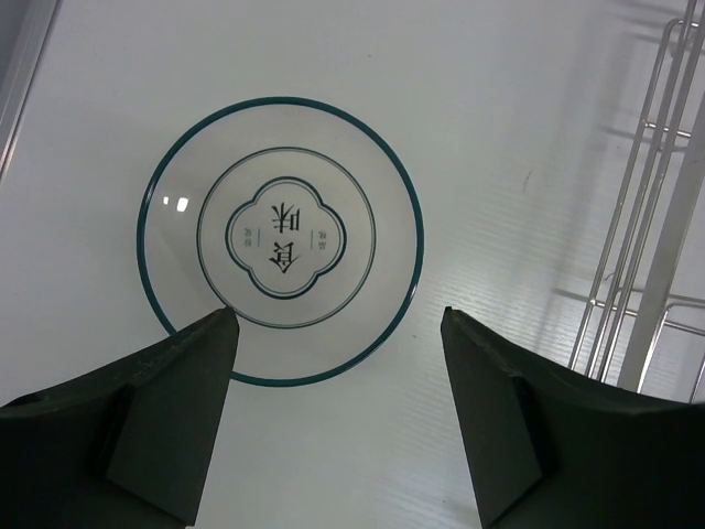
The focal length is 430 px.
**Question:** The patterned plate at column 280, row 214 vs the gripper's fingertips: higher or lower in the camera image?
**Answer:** Higher

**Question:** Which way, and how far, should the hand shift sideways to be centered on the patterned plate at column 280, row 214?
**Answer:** Left by 1.7 in

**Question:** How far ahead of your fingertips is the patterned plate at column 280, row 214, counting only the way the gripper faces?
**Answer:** 5.0 in

